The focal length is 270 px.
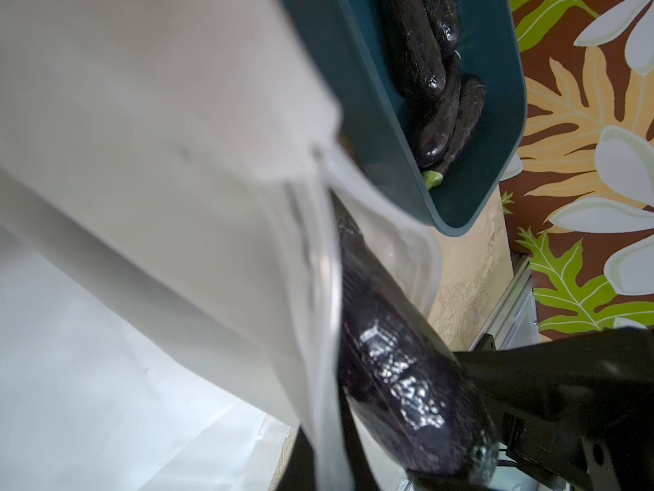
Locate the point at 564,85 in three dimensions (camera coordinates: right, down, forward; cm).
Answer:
(35.3, -22.3, 40.0)

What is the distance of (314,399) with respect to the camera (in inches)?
3.21

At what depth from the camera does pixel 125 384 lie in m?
0.165

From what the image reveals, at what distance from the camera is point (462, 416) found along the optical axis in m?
0.088

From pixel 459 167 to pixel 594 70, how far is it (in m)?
0.259

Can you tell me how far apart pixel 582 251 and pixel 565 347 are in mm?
520

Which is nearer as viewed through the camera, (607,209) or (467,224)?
(467,224)

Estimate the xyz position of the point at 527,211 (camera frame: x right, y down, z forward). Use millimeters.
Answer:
(382, -61, 518)

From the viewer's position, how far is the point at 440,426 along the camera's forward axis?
0.276 feet

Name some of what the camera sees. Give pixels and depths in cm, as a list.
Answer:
- eggplant (398, 382): 8.4 cm

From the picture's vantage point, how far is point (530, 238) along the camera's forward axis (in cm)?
53.5

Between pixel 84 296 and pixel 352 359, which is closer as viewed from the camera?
pixel 352 359

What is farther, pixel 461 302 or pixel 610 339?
pixel 461 302

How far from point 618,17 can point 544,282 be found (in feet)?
1.344

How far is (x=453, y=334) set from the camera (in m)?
0.394

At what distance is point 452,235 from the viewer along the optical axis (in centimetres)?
24.5

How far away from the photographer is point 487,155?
0.316m

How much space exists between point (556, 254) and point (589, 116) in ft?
0.759
